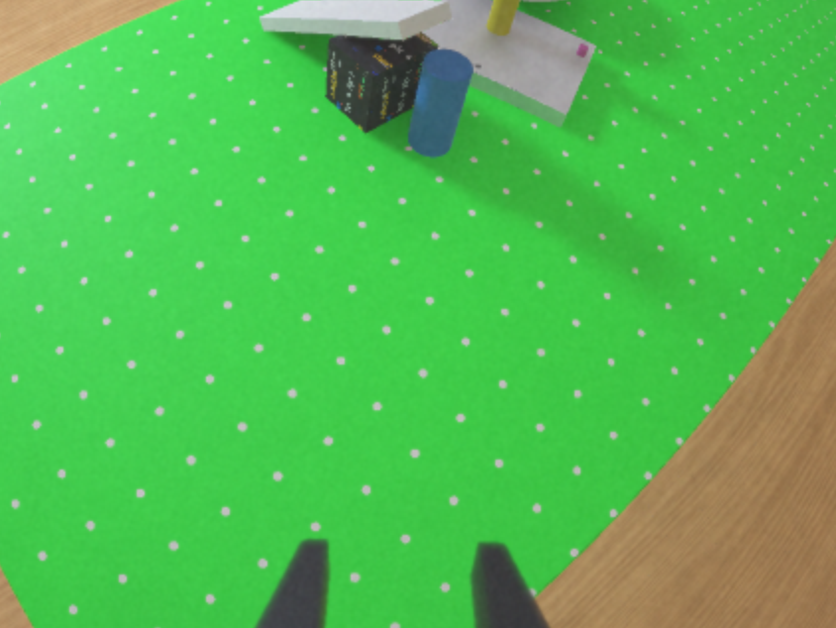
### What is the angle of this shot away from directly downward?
About 28 degrees

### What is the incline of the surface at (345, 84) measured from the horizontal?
About 90 degrees

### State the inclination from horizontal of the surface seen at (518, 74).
About 0 degrees

